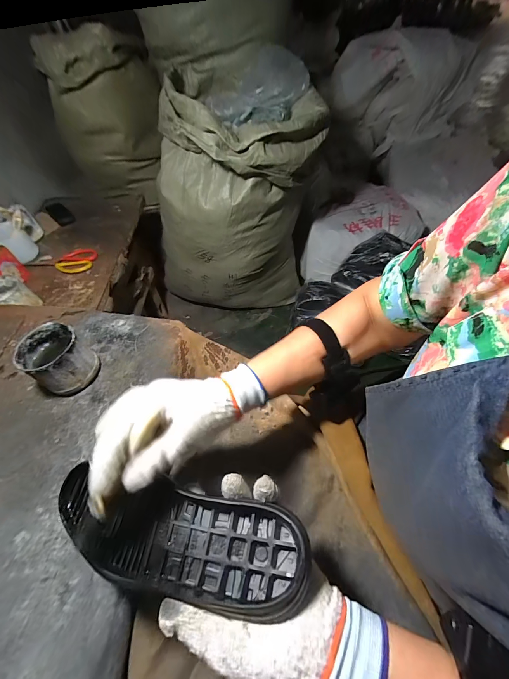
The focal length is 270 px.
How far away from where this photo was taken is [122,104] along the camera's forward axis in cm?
95.5

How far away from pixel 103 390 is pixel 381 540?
0.462m

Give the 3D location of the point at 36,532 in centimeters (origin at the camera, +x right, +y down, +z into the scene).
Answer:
(-29.2, 25.8, 36.5)

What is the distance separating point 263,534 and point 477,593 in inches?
6.13

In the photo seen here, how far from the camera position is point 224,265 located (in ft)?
3.230

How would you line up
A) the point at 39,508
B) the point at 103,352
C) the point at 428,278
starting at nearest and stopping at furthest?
the point at 428,278 → the point at 39,508 → the point at 103,352

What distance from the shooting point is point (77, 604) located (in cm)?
31.7

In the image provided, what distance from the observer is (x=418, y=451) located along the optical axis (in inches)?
8.95

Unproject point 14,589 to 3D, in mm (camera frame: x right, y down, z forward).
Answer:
(-290, 302, 329)

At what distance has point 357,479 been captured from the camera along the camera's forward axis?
32.6 cm

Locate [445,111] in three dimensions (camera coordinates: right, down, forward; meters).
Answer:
(1.108, -1.317, 1.576)

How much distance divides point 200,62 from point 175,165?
19.13 inches

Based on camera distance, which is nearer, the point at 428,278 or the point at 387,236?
the point at 428,278

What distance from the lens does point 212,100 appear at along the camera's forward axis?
0.848m

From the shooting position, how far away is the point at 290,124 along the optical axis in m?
0.697

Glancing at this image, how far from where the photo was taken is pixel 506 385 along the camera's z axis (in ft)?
0.573

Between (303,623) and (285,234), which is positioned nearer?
(303,623)

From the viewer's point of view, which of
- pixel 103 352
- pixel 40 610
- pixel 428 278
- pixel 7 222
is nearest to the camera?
pixel 428 278

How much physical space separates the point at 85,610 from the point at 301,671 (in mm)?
271

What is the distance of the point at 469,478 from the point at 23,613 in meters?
0.484

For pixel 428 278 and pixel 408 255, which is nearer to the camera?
pixel 428 278

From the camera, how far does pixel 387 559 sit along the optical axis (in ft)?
0.933

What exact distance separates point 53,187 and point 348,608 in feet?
4.646
